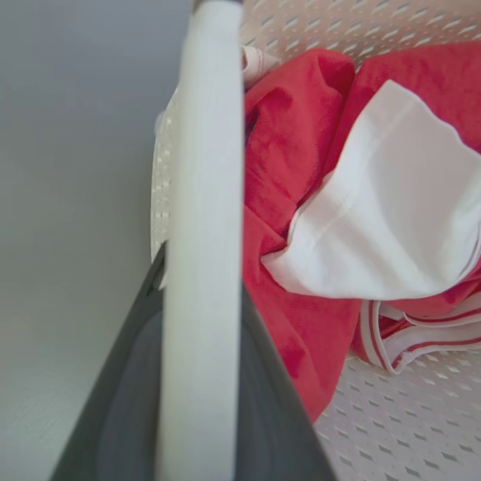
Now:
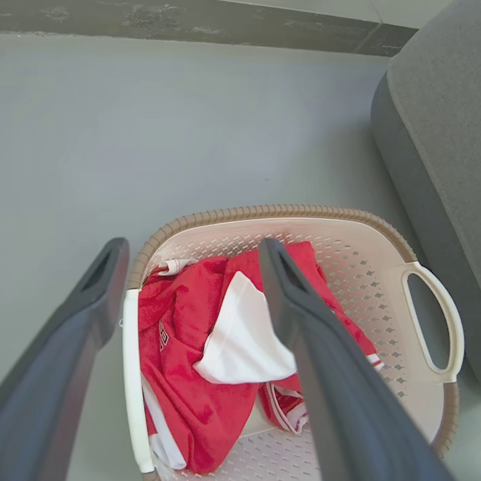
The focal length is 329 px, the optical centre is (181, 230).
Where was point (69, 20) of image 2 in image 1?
out of view
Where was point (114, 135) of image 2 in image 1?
out of view
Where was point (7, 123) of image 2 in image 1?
out of view
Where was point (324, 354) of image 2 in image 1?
on the gripper
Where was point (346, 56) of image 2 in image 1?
out of view
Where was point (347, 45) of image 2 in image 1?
out of view
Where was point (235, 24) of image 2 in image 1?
out of view
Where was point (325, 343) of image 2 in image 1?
on the gripper
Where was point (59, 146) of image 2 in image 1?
out of view
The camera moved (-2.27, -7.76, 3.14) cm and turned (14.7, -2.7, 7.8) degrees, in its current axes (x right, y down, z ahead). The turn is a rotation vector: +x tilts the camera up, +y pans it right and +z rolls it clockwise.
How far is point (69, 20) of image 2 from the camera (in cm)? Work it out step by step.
Same point in image 1: out of view, so can't triangulate
Estimated depth ≈ 44.5 cm
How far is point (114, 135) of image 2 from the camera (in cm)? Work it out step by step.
Same point in image 1: out of view, so can't triangulate
Estimated depth ≈ 43.7 cm
